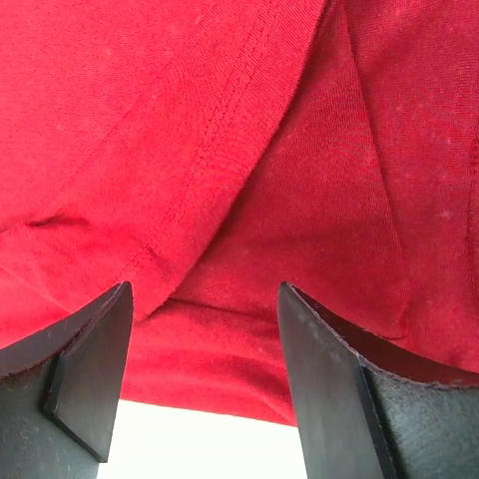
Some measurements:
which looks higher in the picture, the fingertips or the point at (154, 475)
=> The fingertips are higher in the picture.
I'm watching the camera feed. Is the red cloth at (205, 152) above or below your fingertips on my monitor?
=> The red cloth at (205, 152) appears above the fingertips in the photo.
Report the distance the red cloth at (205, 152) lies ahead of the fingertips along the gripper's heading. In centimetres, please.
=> Roughly 4.3 cm ahead of the tips.
